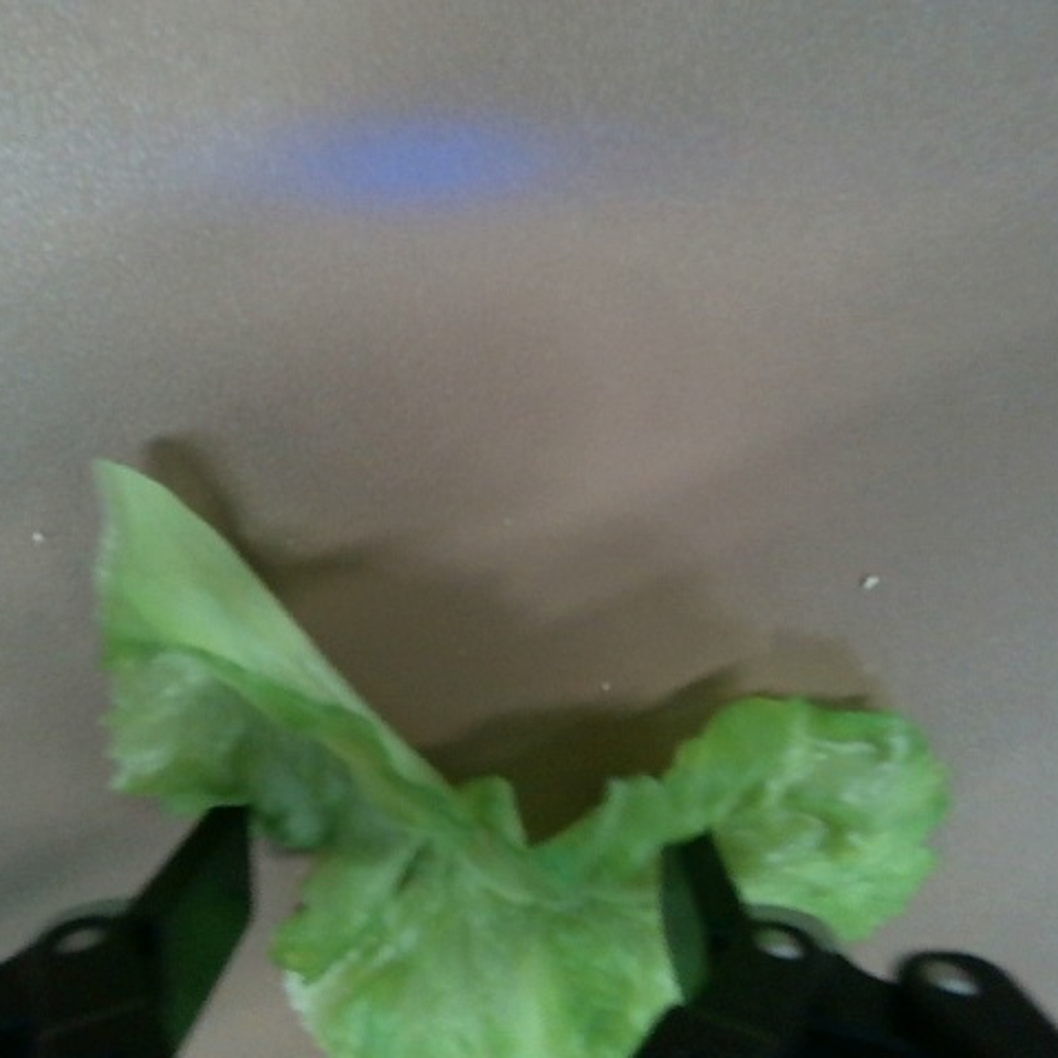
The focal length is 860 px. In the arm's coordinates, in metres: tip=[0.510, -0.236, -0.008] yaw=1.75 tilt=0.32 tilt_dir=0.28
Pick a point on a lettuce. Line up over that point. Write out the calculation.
Lettuce: pixel (448, 937)
Where the gripper would land: (463, 842)
Error right in the picture ≈ -0.003 m
Error up in the picture ≈ 0.003 m
Picture right, in the arm's axes = (cos(yaw), sin(yaw)) = (cos(1.75), sin(1.75)) = (-0.178, 0.984)
Picture up, in the arm's axes = (-sin(yaw), cos(yaw)) = (-0.984, -0.178)
Move = error right * picture right + error up * picture up = -0.003 * (-0.178, 0.984) + 0.003 * (-0.984, -0.178) = (-0.002, -0.003) m
Goal = tip + move = (0.510, -0.236) + (-0.002, -0.003) = (0.508, -0.239) m
Length of the move = sqrt((-0.002)^2 + (-0.003)^2) = 0.004 m
Lined up before the move (within 0.02 m)? 0.004 < 0.02, so yes
